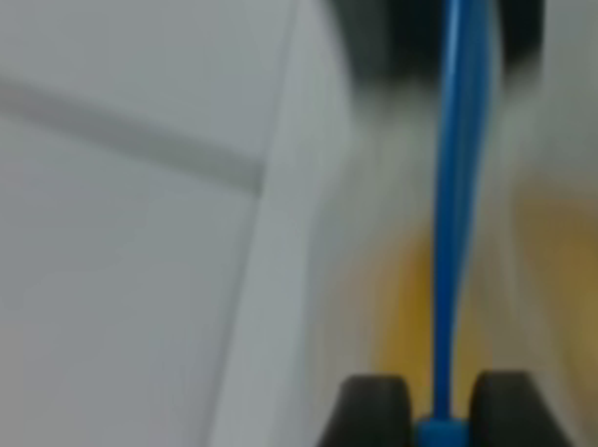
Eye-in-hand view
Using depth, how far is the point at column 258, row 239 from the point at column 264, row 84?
around 0.065 metres

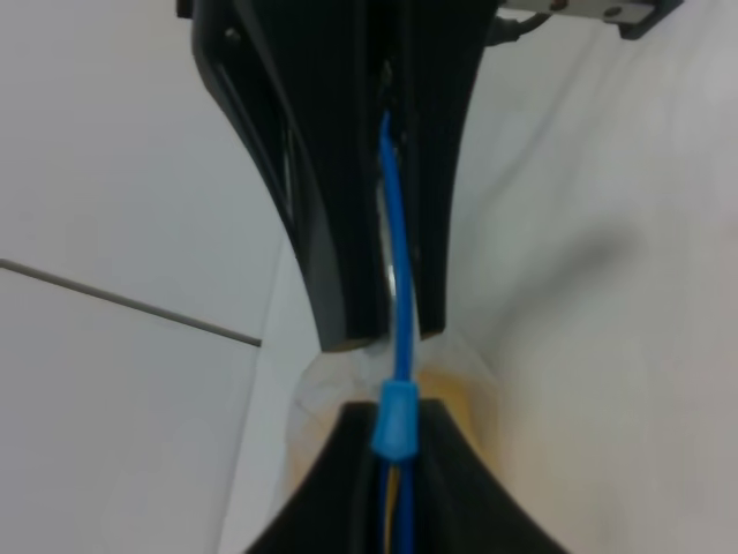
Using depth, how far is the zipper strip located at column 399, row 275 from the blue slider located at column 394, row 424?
around 0.024 metres

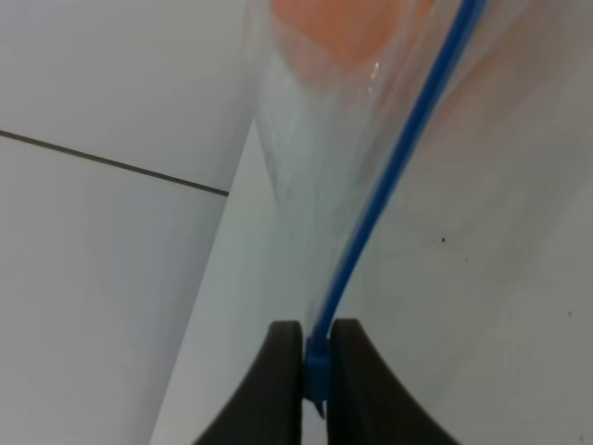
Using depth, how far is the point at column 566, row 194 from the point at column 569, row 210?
around 0.006 metres

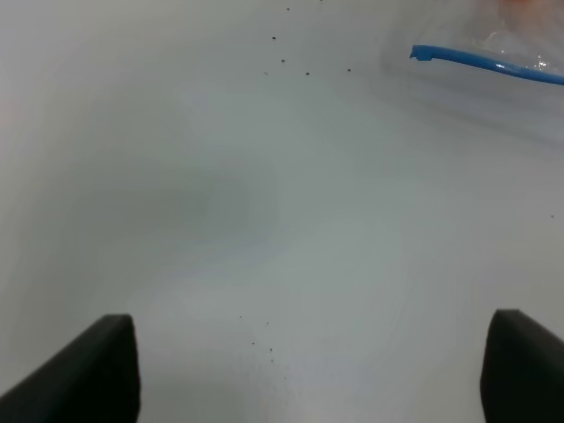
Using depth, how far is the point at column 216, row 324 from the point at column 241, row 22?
around 0.267 metres

